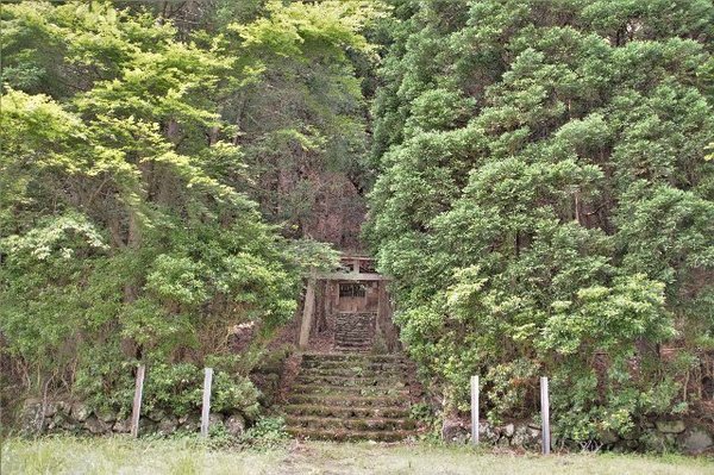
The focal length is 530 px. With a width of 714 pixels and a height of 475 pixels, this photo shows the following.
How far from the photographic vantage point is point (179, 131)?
9.14m

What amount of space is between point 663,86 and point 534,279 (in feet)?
11.5

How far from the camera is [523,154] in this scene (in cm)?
840

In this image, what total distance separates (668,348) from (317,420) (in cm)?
558

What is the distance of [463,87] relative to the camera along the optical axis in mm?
9562

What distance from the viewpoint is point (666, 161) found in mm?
7652

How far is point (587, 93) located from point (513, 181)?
6.41ft

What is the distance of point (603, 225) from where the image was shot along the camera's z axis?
847 cm

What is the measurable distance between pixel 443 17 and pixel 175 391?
8.01 meters

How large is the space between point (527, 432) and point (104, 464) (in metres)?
5.64

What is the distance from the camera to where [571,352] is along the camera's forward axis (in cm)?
734

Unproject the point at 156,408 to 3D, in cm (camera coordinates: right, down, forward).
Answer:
(-313, 267, 826)

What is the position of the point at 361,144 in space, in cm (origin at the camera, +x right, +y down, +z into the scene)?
(9, -199, 1134)

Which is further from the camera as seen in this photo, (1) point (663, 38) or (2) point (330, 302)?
(2) point (330, 302)

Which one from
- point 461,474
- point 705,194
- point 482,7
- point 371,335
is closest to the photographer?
point 461,474

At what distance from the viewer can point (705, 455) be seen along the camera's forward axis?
7.25 meters

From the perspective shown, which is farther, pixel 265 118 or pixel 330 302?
pixel 330 302

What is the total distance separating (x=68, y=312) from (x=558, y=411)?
7523 mm

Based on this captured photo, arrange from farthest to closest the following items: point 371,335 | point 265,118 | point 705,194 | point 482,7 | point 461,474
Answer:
point 371,335 > point 265,118 > point 482,7 > point 705,194 > point 461,474

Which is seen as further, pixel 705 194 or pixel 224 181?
pixel 224 181

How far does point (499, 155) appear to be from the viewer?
8555mm

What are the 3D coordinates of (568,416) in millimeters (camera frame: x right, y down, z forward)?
(3004, 2539, 7531)

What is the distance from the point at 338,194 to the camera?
1537 cm
